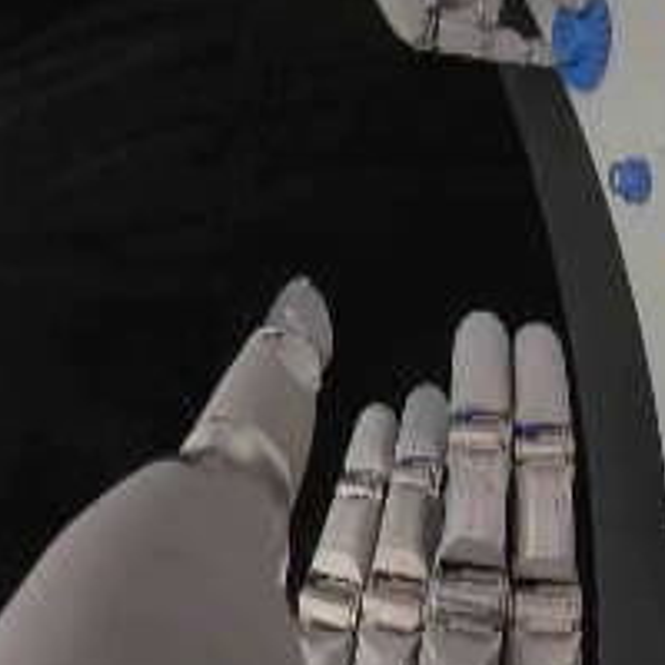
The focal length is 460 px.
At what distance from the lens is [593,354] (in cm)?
29.2

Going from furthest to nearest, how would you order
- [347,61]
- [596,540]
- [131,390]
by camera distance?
[347,61] > [131,390] > [596,540]

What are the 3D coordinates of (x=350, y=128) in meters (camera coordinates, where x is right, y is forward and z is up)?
(0.044, 0.914, 0.327)

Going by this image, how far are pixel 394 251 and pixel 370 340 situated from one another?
143 millimetres

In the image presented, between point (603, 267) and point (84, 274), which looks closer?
point (603, 267)

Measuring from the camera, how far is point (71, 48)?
1.32 meters

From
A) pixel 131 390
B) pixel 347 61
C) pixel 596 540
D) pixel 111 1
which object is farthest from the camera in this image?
pixel 111 1

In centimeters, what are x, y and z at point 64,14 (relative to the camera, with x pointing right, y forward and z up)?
(-91.8, 145.2, 103.4)

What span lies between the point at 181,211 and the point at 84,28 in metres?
0.98

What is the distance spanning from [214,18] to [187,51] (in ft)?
0.44

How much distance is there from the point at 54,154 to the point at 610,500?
127.8 centimetres

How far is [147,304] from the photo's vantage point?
79.4 cm

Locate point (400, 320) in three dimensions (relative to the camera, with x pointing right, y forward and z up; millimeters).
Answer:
(103, 710, 16)

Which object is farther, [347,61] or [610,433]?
[347,61]

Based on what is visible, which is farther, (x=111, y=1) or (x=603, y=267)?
(x=111, y=1)

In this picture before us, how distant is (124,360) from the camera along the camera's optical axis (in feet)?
2.45

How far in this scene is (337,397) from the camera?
0.66 metres

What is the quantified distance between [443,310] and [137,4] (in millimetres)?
1327

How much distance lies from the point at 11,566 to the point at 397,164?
0.89 metres

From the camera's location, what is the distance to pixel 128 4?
137.0 cm

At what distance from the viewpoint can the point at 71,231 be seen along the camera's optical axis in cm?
91.4

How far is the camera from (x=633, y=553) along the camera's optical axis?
9.10 inches

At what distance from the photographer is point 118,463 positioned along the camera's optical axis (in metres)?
0.66
